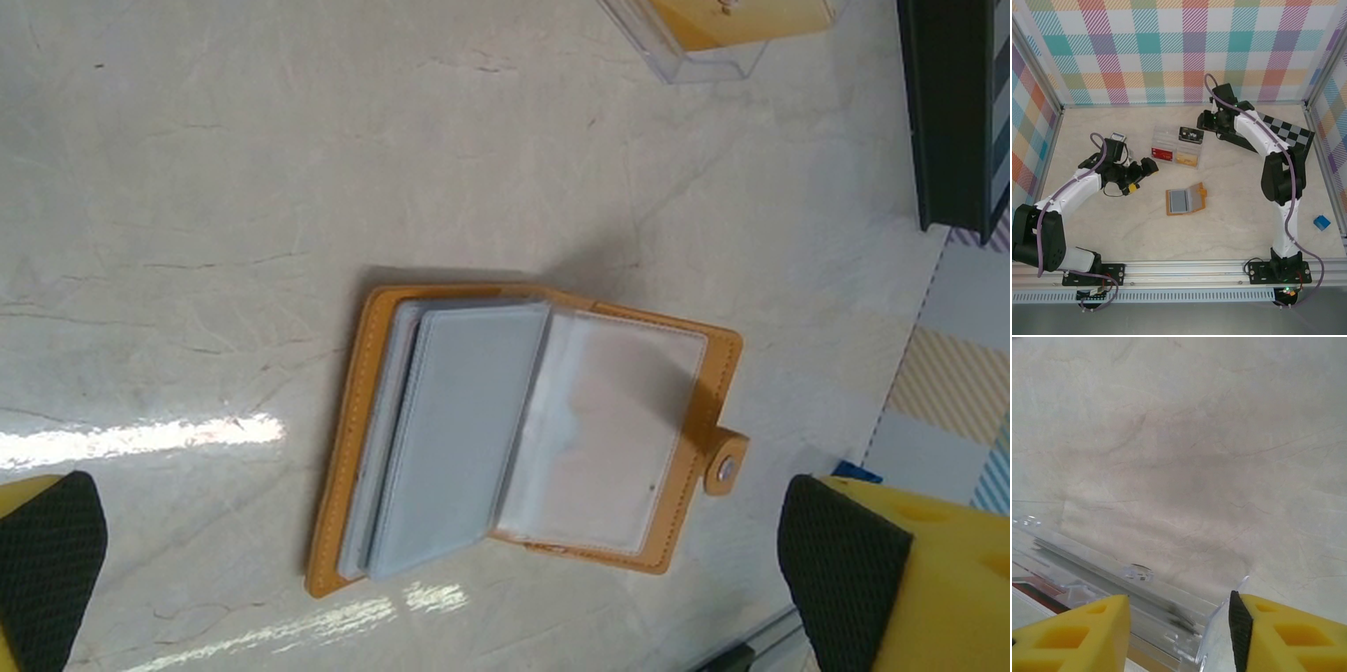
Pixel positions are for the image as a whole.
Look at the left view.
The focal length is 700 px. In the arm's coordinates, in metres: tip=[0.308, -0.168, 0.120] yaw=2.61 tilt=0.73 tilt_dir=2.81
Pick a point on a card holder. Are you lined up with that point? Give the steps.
Card holder: pixel (526, 441)
Going straight down, the gripper lands at: (155, 296)
Offset right in the image ≈ 0.123 m
Offset up in the image ≈ -0.089 m
Image right, in the arm's axes = (cos(yaw), sin(yaw)) = (cos(2.61), sin(2.61)) = (-0.862, 0.507)
Image up, in the arm's axes = (-sin(yaw), cos(yaw)) = (-0.507, -0.862)
Move = offset right × image right + offset up × image up = 0.123 × (-0.862, 0.507) + (-0.089) × (-0.507, -0.862) = (-0.061, 0.139) m
Goal = tip + move = (0.308, -0.168) + (-0.061, 0.139) = (0.247, -0.029) m
Distance to move = √((-0.061)² + 0.139²) = 0.152 m
Lined up (within 0.02 m)? 0.152 ≥ 0.02, so no
